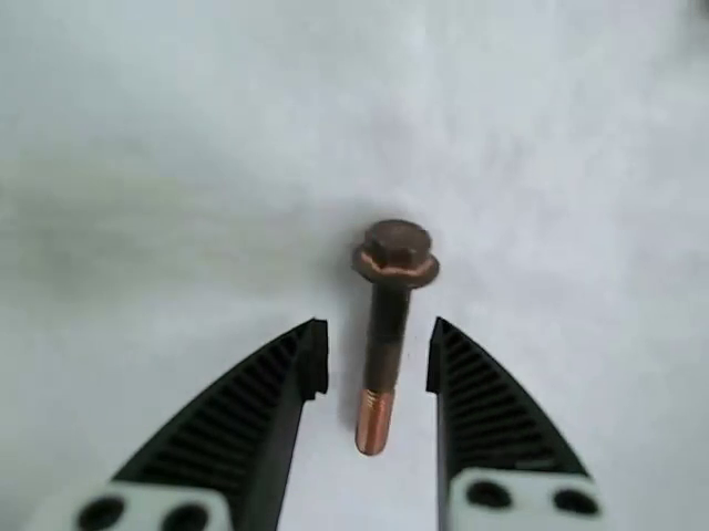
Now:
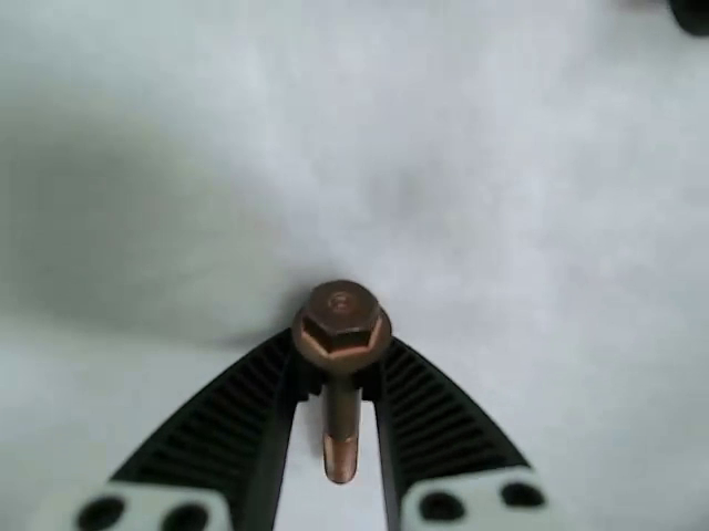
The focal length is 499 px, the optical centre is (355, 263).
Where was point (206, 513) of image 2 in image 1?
on the gripper
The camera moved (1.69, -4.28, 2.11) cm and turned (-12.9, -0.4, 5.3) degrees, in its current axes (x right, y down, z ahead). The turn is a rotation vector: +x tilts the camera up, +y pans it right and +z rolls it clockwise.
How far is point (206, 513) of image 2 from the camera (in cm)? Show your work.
Match in image 1: it moves with the camera, so can't triangulate
Depth ≈ 7.4 cm
